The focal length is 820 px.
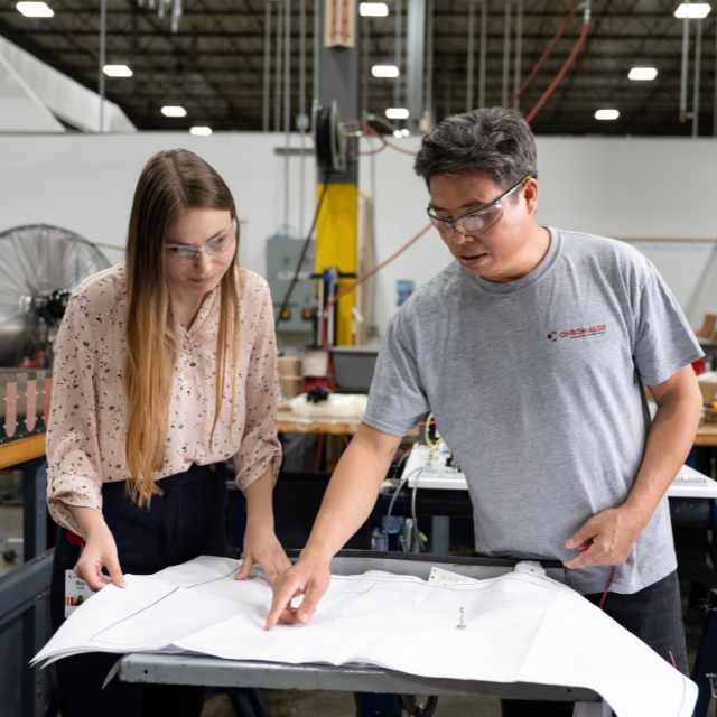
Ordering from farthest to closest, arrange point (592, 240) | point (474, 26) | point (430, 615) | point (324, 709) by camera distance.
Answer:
point (474, 26) → point (324, 709) → point (592, 240) → point (430, 615)

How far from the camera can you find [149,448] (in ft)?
3.56

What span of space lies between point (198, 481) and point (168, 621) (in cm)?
31

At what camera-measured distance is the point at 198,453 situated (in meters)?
1.14

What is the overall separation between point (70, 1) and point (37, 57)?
1264mm

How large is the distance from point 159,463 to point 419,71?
559 centimetres

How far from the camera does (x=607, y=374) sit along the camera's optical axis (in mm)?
1012

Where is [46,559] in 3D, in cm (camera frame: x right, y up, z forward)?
(-66, -42, 173)

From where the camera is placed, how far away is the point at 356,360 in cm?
316

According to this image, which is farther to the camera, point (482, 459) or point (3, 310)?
point (3, 310)

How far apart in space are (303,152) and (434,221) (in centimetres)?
497

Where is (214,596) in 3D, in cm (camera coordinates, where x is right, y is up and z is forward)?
(-17, -28, 98)

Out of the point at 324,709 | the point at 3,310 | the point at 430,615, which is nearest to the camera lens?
the point at 430,615

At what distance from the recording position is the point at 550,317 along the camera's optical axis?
102cm

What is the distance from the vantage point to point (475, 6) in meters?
8.05

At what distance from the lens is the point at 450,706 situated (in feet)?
7.44

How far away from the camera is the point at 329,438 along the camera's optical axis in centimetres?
325

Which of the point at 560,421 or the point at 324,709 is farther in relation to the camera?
the point at 324,709

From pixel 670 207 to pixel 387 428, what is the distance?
5409 millimetres

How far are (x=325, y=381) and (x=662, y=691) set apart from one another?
2880mm

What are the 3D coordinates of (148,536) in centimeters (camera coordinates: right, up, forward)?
(-29, -25, 114)

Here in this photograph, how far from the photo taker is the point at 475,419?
1062mm

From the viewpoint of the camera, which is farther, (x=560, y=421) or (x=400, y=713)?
(x=400, y=713)
